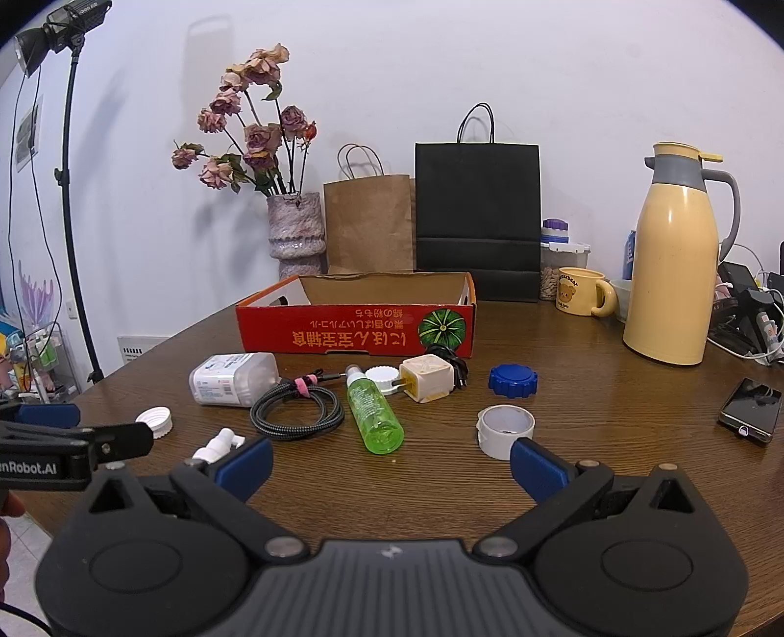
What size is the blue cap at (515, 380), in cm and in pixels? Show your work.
Real size ≈ 5.2 cm
Endpoints: (488, 380), (537, 380)
Size in pixels = 537 - 488 = 49 px
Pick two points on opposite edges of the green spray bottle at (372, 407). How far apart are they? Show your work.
Real size ≈ 3.0 cm
Endpoints: (353, 417), (386, 400)
Size in pixels = sqrt((386 - 353)^2 + (417 - 400)^2) = 37 px
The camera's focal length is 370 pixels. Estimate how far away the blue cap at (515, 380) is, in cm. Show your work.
Distance = focal length * real size / size in pixels = 370 * 5.2 / 49 = 39.3 cm
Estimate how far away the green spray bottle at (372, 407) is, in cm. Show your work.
Distance = focal length * real size / size in pixels = 370 * 3.0 / 37 = 30.0 cm
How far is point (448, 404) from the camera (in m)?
0.355
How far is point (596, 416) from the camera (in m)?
0.316
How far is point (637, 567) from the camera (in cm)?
4.2
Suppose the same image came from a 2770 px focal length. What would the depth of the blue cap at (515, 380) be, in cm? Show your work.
Distance = focal length * real size / size in pixels = 2770 * 5.2 / 49 = 294.0 cm
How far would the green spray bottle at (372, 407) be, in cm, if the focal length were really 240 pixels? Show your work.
Distance = focal length * real size / size in pixels = 240 * 3.0 / 37 = 19.5 cm
